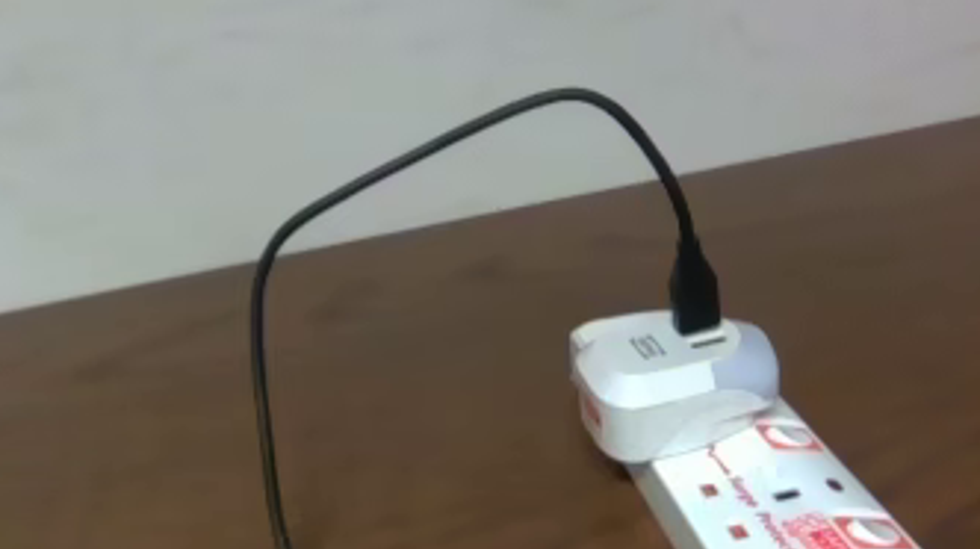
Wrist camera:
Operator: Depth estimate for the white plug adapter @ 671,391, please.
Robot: I'd say 33.3 cm.
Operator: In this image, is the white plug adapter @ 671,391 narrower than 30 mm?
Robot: No
